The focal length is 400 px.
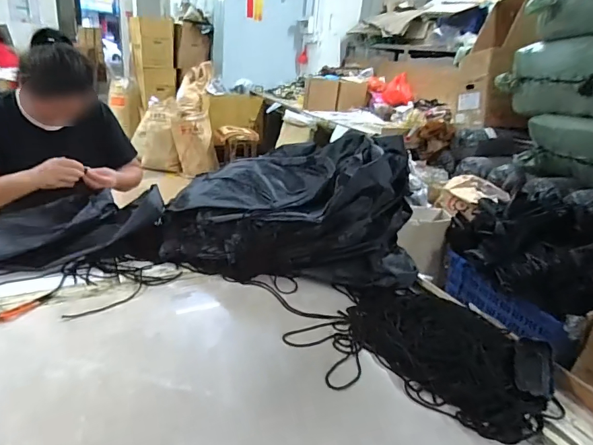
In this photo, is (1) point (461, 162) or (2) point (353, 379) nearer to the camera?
(2) point (353, 379)

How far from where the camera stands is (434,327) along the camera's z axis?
0.698 meters

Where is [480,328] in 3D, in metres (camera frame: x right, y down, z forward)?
(0.312, 0.178, 0.680)

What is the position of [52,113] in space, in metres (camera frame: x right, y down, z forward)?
(-0.670, -0.299, 1.074)

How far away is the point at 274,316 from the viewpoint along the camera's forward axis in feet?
2.526

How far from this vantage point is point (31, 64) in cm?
93.6

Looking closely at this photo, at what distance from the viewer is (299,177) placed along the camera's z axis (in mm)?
1071

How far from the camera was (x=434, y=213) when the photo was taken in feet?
6.115

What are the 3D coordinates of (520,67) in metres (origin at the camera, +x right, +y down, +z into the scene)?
(1.078, -0.745, 1.898)

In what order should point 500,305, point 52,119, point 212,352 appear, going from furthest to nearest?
point 500,305 → point 52,119 → point 212,352

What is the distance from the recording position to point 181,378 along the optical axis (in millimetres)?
610

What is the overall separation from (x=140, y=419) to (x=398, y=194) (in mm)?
726

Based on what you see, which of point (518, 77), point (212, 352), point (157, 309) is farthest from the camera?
point (518, 77)

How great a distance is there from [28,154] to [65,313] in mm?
622

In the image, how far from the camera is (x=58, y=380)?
58.7 centimetres

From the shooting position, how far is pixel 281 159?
109.9cm

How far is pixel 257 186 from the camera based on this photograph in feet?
3.362

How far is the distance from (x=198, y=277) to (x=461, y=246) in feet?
4.461

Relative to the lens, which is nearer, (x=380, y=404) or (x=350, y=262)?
(x=380, y=404)

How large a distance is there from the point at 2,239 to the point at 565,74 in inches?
83.25

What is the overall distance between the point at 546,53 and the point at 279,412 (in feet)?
6.342

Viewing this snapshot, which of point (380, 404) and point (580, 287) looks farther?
point (580, 287)

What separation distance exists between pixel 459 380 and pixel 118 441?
49.2cm
